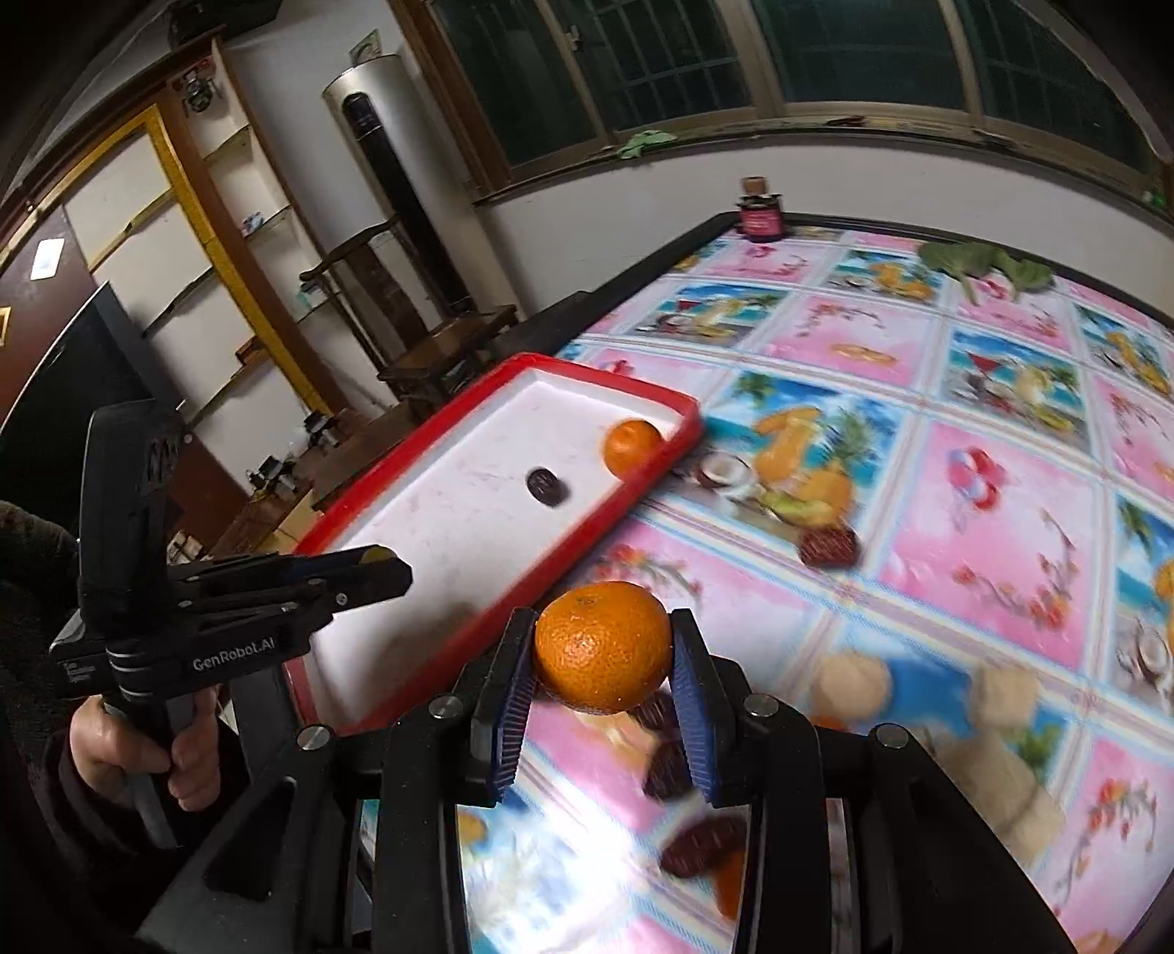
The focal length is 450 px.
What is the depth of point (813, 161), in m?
0.858
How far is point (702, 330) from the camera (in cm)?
37.3
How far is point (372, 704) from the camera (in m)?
0.220
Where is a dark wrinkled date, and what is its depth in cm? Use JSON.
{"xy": [715, 836], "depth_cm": 12.1}
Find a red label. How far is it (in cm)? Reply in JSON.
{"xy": [764, 223], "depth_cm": 46.8}
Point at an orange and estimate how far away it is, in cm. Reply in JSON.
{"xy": [605, 637], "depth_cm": 10.0}
